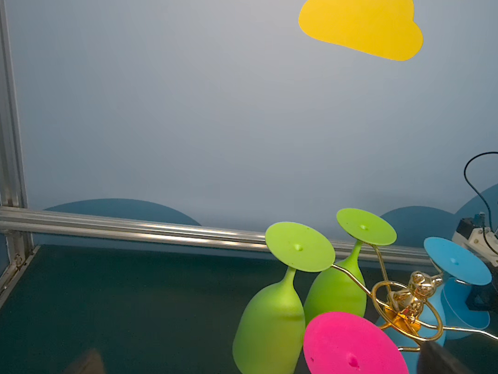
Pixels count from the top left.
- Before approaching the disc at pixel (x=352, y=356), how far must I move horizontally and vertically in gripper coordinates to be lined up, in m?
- right 0.071 meters, down 0.119 meters
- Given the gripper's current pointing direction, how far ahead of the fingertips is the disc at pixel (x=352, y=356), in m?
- 0.088 meters
